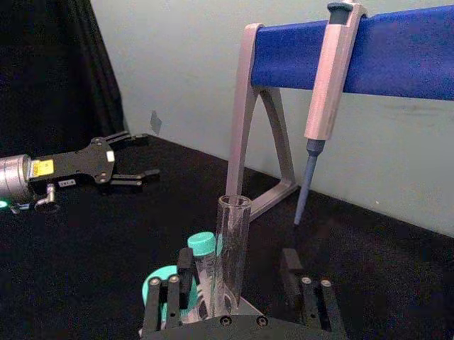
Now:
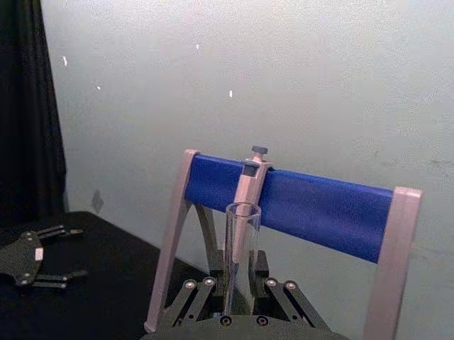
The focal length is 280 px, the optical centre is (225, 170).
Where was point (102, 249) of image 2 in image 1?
[168, 164]
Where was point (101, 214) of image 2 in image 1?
[161, 135]
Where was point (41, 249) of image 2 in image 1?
[112, 152]
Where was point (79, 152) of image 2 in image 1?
[130, 74]
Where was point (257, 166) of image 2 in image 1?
[350, 9]
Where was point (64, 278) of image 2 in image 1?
[139, 177]
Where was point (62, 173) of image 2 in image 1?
[118, 99]
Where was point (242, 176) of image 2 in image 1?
[328, 26]
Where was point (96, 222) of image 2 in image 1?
[158, 142]
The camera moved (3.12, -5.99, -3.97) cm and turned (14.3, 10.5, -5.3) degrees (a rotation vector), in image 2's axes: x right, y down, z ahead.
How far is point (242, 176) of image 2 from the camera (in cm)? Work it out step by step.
In image 1: (328, 26)
Lens distortion: small
Corrected for the turn = (328, 26) rotated by (-14.3, -10.5, 5.3) degrees = (275, 117)
Parallax in y = 117 - 176 = -59 px
Pixels from centre = 117 - 170 = -53 px
Depth = (focal length × move down - pixels from centre × move ahead) / parallax = (280 × (-5.99) - (-53) × (-3.97)) / (-59) = (-1677.2 - 210.41) / (-59) = -1887.61 / (-59) = 32.0 cm
